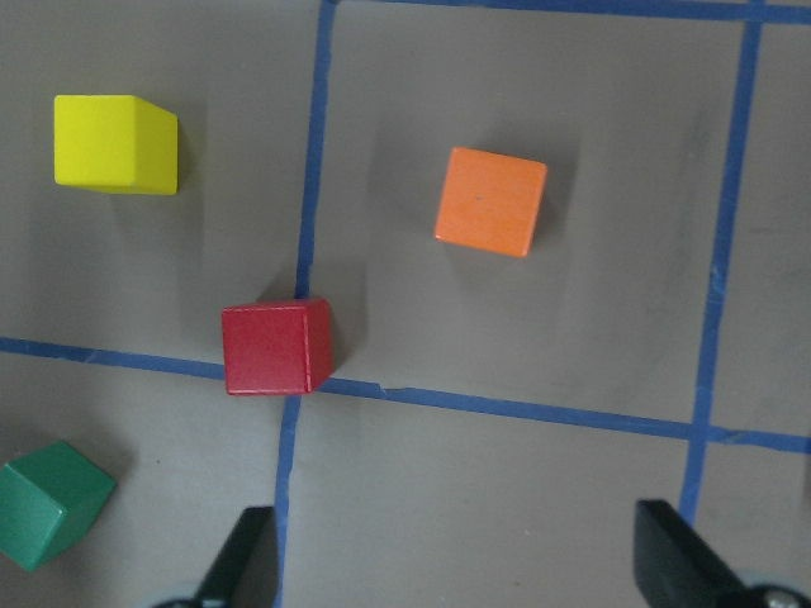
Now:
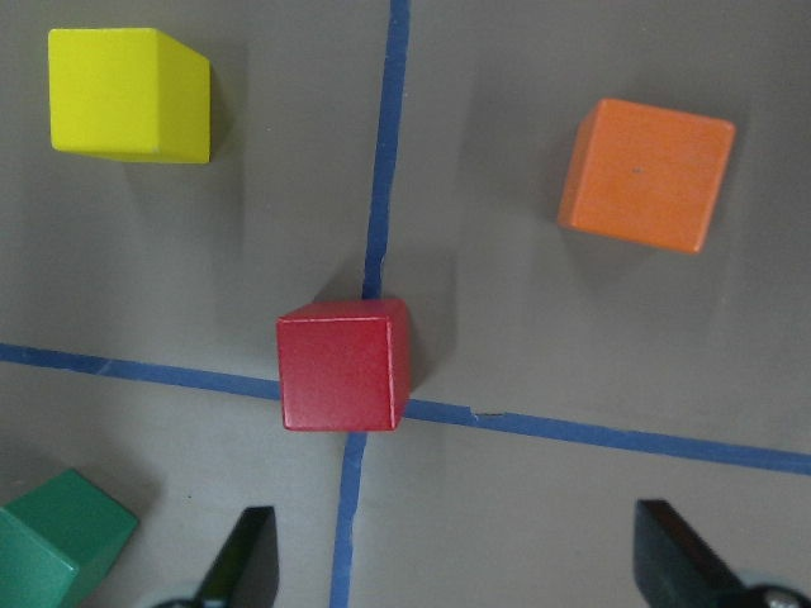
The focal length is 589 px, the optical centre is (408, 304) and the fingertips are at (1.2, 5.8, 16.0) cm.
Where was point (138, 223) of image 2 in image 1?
[120, 240]
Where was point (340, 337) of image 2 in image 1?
[268, 322]
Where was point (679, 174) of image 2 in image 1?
[508, 199]
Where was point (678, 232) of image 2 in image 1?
[510, 242]
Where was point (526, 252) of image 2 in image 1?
[418, 261]
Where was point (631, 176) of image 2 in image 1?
[475, 202]
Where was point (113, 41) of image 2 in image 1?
[102, 104]
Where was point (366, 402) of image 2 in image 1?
[289, 372]
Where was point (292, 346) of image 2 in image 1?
[232, 330]
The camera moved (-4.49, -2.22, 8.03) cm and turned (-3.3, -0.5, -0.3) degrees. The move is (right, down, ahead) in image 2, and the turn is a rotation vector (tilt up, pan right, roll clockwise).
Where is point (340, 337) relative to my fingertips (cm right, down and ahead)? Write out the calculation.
In image 1: (268, 322)
Lens distortion: small
Corrected for the turn = (268, 322) rotated by (3.3, 0.5, 0.3) degrees = (273, 287)
Parallax in x = 273 − 340 = -67 px
Pixels from centre = 273 − 408 = -135 px
Depth = (focal length × move right − pixels from centre × move ahead) / parallax = (589 × (-4.49) − (-135) × 8.03) / (-67) = (-2644.61 − (-1084.05)) / (-67) = -1560.56 / (-67) = 23.3 cm
Right of the camera = (x − centre x) × depth / focal length = (340 − 408) × 23.3 / 589 = -2.7 cm
Down from the camera = (y − centre y) × depth / focal length = (337 − 304) × 23.3 / 589 = 1.3 cm
Offset = (right, down, depth) − fingertips = (-2.7, 1.3, 23.3) − (1.2, 5.8, 16.0) = (-3.9, -4.5, 7.3) cm
Between the fingers? no
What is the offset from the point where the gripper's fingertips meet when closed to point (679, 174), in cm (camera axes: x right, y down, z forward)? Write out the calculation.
In image 1: (508, 199)
Lens distortion: small
Corrected for the turn = (508, 199) rotated by (3.3, 0.5, 0.3) degrees = (515, 164)
Parallax in x = 515 − 679 = -164 px
Pixels from centre = 515 − 408 = 107 px
Depth = (focal length × move right − pixels from centre × move ahead) / parallax = (589 × (-4.49) − 107 × 8.03) / (-164) = (-2644.61 − 859.21) / (-164) = -3503.82 / (-164) = 21.4 cm
Right of the camera = (x − centre x) × depth / focal length = (679 − 408) × 21.4 / 589 = 9.8 cm
Down from the camera = (y − centre y) × depth / focal length = (174 − 304) × 21.4 / 589 = -4.7 cm
Offset = (right, down, depth) − fingertips = (9.8, -4.7, 21.4) − (1.2, 5.8, 16.0) = (8.6, -10.5, 5.4) cm
Between the fingers? no
